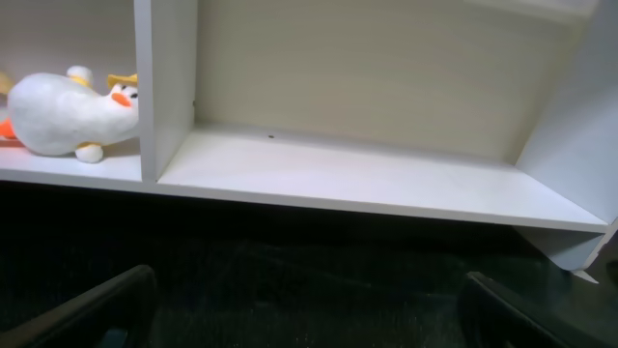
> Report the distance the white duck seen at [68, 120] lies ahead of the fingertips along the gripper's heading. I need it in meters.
Approx. 0.205 meters.
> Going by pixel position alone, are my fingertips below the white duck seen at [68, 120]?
Yes.
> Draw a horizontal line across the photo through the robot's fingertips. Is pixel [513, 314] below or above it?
In the photo, pixel [513, 314] is below the robot's fingertips.
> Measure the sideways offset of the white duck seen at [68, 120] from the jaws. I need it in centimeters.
About 22.7 centimeters to the left, I think.
